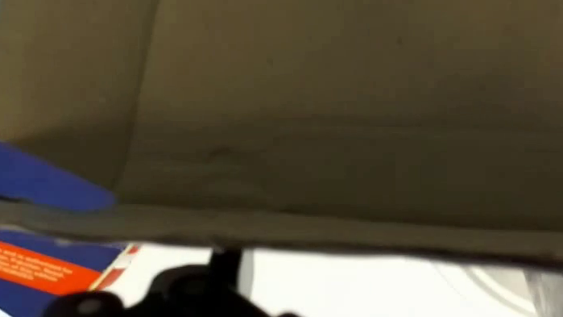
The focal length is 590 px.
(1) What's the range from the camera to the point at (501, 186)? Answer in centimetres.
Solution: 14.0
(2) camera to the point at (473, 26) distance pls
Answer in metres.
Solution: 0.153
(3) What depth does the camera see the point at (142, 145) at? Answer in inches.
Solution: 5.9
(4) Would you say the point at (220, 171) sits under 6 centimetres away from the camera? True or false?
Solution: false
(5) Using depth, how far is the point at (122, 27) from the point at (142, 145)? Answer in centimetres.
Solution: 3.3
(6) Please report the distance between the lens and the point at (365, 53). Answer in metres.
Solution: 0.154
